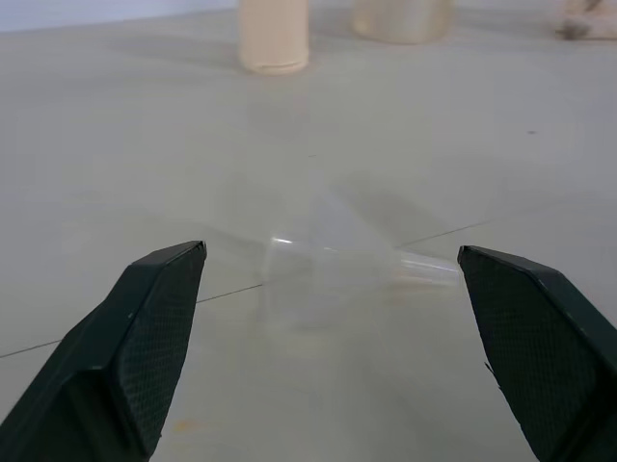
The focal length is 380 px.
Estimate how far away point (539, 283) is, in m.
0.07
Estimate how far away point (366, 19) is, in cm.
41.7
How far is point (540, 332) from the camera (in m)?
0.07
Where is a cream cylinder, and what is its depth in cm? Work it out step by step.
Location: (273, 47)
Opposite edges: (240, 37), (307, 37)
Apparent span = 307 − 240 = 67 px
True span ≈ 6.4 cm
Depth = focal length × true span / apparent span = 380 × 6.4 / 67 = 36.3 cm
